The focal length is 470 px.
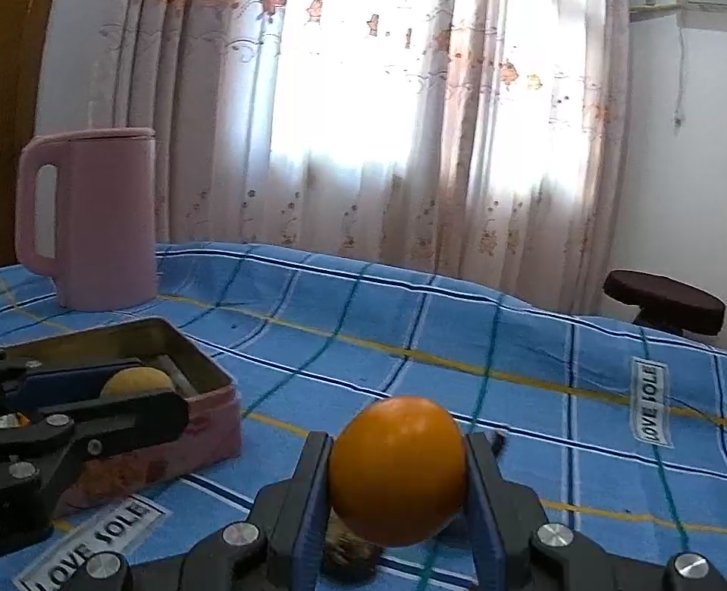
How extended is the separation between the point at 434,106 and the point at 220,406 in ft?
4.483

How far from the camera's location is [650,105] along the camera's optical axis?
2034mm

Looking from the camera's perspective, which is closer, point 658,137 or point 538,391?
point 538,391

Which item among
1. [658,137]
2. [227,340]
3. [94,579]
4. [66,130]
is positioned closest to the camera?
[94,579]

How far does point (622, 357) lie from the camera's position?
376 mm

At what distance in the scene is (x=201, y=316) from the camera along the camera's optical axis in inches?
19.48

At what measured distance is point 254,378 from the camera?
1.236 ft

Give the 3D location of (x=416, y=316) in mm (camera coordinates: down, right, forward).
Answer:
(21, 52, 459)

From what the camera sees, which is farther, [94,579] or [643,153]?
[643,153]

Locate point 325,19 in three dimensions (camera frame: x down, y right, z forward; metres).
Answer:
(-0.792, -0.119, 1.165)

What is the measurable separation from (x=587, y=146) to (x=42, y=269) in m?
2.234

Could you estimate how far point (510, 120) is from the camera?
1686 mm

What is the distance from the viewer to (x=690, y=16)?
1.723m

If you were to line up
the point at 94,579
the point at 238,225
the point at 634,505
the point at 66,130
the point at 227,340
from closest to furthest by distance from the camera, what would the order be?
the point at 94,579, the point at 634,505, the point at 227,340, the point at 66,130, the point at 238,225

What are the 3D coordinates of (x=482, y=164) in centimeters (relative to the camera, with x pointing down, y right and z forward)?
(-48.6, 43.1, 162.7)

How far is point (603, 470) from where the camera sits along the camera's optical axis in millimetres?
277

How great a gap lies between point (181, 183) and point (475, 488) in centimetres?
117.7

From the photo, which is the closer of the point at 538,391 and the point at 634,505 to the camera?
the point at 634,505

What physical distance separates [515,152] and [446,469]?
186.6 cm

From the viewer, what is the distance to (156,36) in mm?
911

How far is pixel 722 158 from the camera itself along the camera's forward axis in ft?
5.784

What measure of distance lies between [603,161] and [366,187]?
143.4 centimetres

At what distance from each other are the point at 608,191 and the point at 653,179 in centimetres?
30.1
